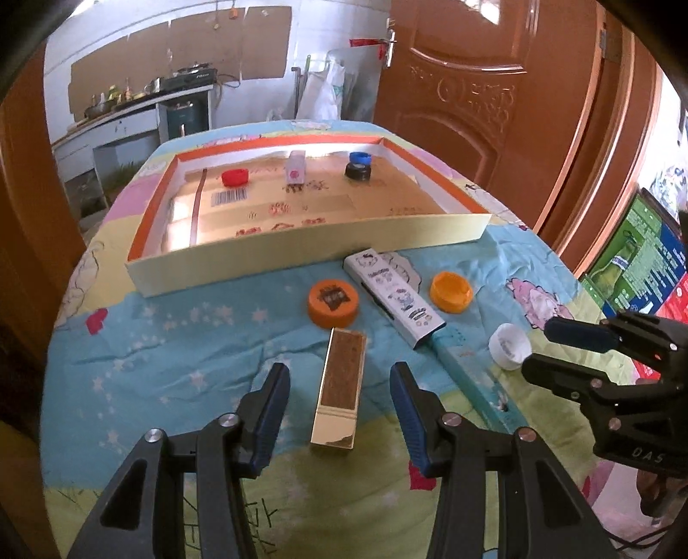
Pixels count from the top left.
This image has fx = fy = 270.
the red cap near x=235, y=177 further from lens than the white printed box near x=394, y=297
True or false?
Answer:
true
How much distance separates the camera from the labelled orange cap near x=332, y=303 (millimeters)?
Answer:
149 mm
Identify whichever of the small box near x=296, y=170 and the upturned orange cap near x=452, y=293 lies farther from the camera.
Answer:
the small box
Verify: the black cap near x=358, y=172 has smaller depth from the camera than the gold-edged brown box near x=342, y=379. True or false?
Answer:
false
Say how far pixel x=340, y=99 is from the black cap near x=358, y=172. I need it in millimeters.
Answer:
1342 mm
